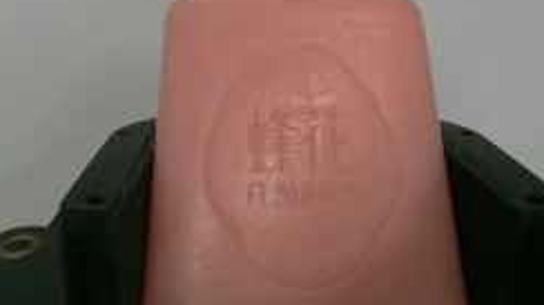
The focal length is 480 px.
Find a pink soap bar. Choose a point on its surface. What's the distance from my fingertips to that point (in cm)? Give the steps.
Where the fingertips would meet: at (282, 154), depth: about 11.2 cm
Pink soap bar: at (306, 194), depth: about 7.7 cm
Ahead = object depth - fingertip depth = 7.7 - 11.2 = -3.5 cm
Right of the fingertips: about 0.0 cm
Down from the fingertips: about 0.4 cm
Straight-line distance = sqrt(ahead^2 + right^2 + down^2) = sqrt((-3.5)^2 + 0.0^2 + 0.4^2) = 3.5 cm
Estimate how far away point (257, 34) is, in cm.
8.7
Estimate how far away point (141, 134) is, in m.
0.091
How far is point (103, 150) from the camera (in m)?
0.086
